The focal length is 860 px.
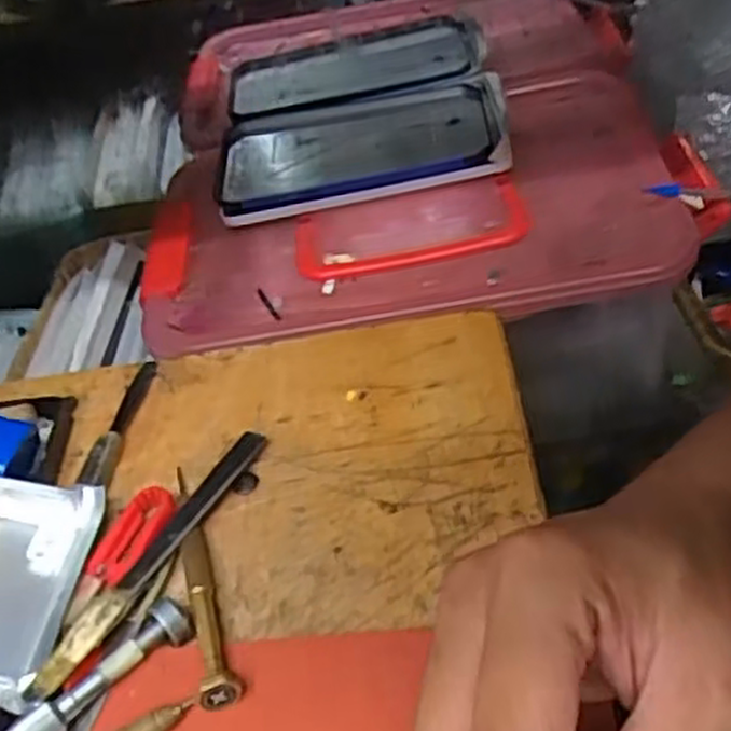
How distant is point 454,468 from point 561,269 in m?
0.164

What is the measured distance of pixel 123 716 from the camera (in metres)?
0.296

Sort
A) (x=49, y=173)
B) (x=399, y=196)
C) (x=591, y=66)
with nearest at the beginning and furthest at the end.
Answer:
(x=399, y=196)
(x=591, y=66)
(x=49, y=173)

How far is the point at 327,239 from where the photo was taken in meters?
0.505

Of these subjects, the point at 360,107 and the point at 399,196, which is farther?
the point at 360,107

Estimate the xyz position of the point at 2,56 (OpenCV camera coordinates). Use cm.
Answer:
(-30.5, -26.0, 71.9)

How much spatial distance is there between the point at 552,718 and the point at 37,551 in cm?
21.2

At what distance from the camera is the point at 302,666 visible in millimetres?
296

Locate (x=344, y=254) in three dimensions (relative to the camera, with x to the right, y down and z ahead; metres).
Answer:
(-0.012, -0.064, 0.493)

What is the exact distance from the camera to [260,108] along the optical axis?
1.913 ft

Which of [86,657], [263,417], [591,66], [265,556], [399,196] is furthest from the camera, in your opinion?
[591,66]

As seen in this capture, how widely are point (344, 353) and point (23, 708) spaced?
190 mm

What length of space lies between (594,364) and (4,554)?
13.48 inches

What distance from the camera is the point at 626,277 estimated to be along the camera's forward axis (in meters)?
0.447

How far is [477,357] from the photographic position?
1.259ft

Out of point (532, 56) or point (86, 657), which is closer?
point (86, 657)

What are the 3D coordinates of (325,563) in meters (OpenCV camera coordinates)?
(-0.015, 0.074, 0.327)

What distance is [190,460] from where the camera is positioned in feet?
1.221

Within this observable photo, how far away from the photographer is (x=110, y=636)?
12.12 inches

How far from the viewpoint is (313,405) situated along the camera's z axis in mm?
382

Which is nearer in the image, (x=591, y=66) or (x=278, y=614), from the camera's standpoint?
(x=278, y=614)

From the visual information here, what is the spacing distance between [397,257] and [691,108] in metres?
0.231
